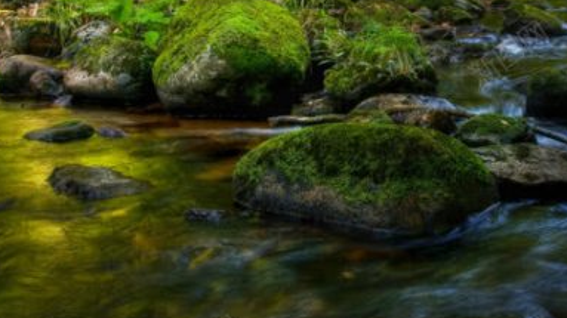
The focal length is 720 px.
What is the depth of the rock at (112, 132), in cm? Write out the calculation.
Endpoints: (96, 132), (124, 132)
True size ≈ 23.4 cm
Size in pixels = 124 - 96 = 28 px
Depth = focal length * true size / size in pixels = 720 * 23.4 / 28 = 601.7 cm
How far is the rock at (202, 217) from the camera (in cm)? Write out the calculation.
Endpoints: (185, 212), (224, 217)
True size ≈ 23.8 cm
Size in pixels = sqrt((224 - 185)^2 + (217 - 212)^2) = 39 px
Depth = focal length * true size / size in pixels = 720 * 23.8 / 39 = 439.4 cm
